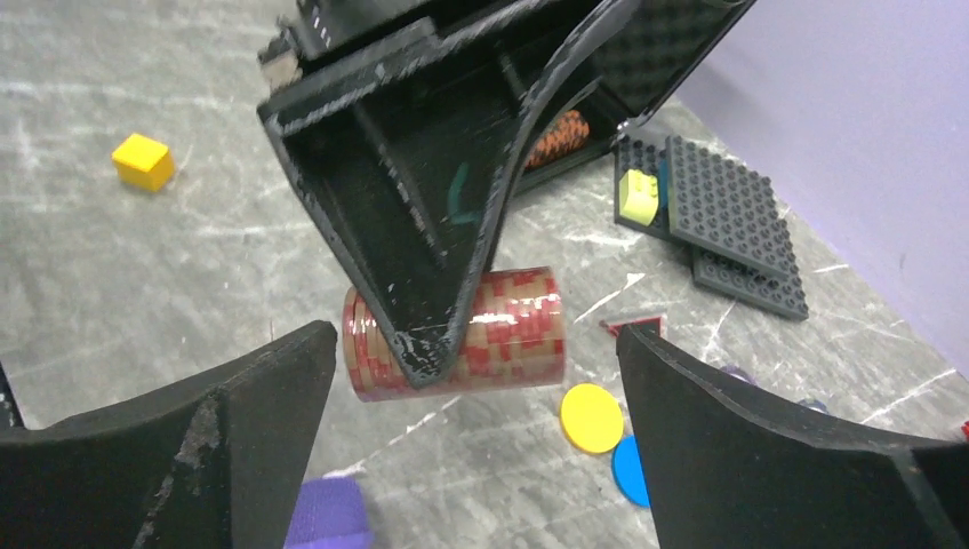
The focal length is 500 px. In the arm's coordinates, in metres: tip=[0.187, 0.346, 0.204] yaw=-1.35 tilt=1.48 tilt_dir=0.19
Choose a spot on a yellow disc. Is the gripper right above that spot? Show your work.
Yellow disc: pixel (590, 418)
Spot straight below the gripper: (474, 334)
Offset right in the picture ≈ 0.137 m
Offset up in the picture ≈ 0.050 m, ignoring height (the point only appears below the landing spot because of the viewpoint)
Picture right, in the arm's axes = (cos(yaw), sin(yaw)) = (cos(-1.35), sin(-1.35)) = (0.219, -0.976)
Picture up, in the arm's axes = (-sin(yaw), cos(yaw)) = (0.976, 0.219)
Move = offset right * picture right + offset up * picture up = 0.137 * (0.219, -0.976) + 0.050 * (0.976, 0.219) = (0.079, -0.123) m
Target = tip + move = (0.187, 0.346) + (0.079, -0.123) = (0.266, 0.223) m
Distance to move = sqrt(0.079^2 + (-0.123)^2) = 0.146 m
Lined up (within 0.02 m)? 0.146 >= 0.02, so no
